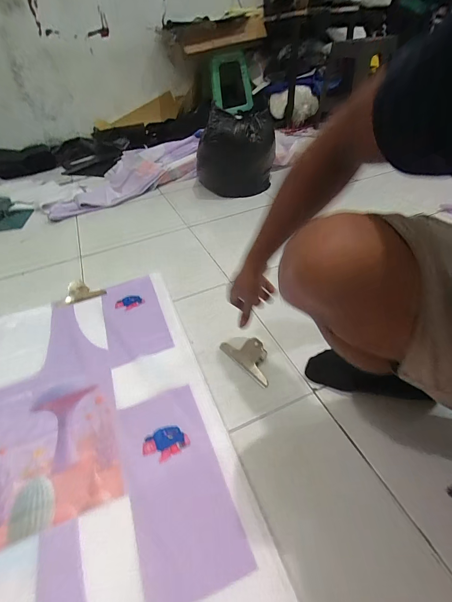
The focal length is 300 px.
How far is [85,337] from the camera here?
2.441ft

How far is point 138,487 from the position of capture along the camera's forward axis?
477 millimetres

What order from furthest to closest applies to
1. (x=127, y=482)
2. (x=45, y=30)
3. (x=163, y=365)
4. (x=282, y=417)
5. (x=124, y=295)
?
(x=45, y=30) > (x=124, y=295) > (x=163, y=365) > (x=282, y=417) > (x=127, y=482)

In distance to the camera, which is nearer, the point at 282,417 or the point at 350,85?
the point at 282,417

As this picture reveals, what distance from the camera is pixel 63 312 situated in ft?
2.649

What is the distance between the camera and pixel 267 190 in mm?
1373

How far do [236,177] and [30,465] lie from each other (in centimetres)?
132.9

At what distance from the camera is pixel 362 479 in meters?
0.471

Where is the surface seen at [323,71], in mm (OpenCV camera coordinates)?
(708, -1670, 2211)

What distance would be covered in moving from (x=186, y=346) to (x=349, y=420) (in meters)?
0.364

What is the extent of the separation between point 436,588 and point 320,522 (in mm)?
146

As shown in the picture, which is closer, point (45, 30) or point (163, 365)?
point (163, 365)

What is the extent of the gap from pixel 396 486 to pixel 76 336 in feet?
2.345

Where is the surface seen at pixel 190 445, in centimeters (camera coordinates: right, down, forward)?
(-6.2, 25.3, 53.1)

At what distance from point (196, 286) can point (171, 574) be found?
621 mm

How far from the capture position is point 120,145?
193.0 centimetres

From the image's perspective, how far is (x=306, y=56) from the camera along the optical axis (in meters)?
2.196

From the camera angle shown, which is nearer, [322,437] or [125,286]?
[322,437]

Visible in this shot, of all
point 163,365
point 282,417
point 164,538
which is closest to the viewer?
point 164,538

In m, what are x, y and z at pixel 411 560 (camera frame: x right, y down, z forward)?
(0.245, 0.344, 0.401)

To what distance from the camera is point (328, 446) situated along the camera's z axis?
1.668 ft

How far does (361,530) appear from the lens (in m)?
0.428

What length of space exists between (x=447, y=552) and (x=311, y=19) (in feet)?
9.303
